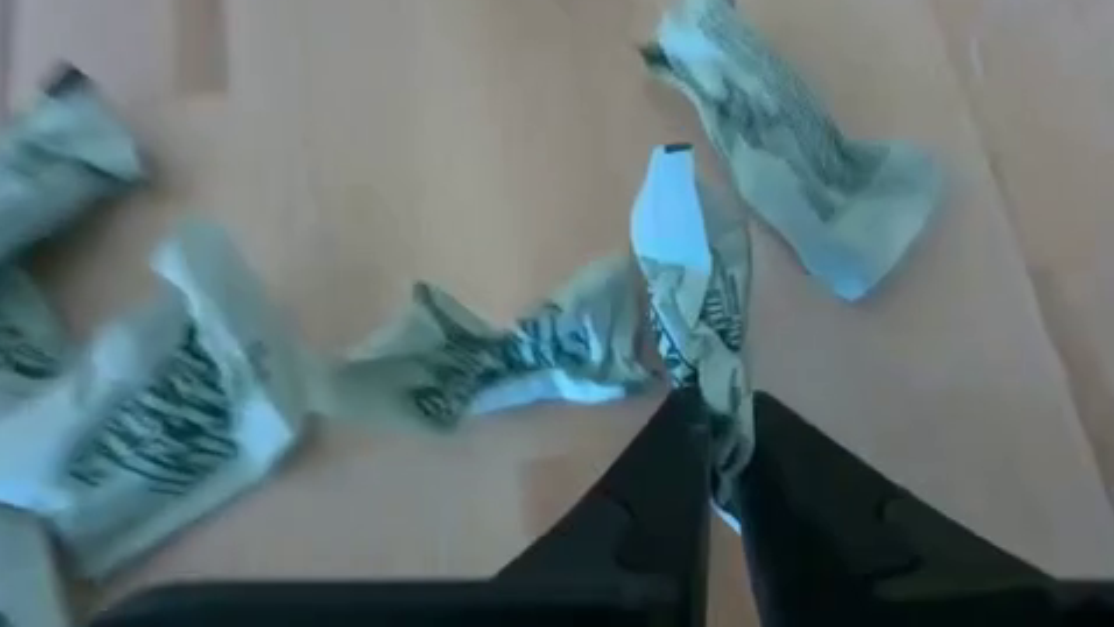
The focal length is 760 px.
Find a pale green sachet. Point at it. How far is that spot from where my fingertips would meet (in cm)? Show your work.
Where the fingertips would meet: pixel (724, 422), depth ≈ 11.0 cm
Pale green sachet: pixel (443, 367), depth ≈ 11.0 cm
Forward = object depth − fingertip depth = 11.0 − 11.0 = 0.0 cm
Right of the fingertips ≈ -4.1 cm
Down from the fingertips ≈ -0.8 cm
Distance = √(forward² + right² + down²) = √(0.0² + (-4.1)² + (-0.8)²) = 4.2 cm
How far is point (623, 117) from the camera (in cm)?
13.5
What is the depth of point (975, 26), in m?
0.14
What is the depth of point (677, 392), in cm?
10.9
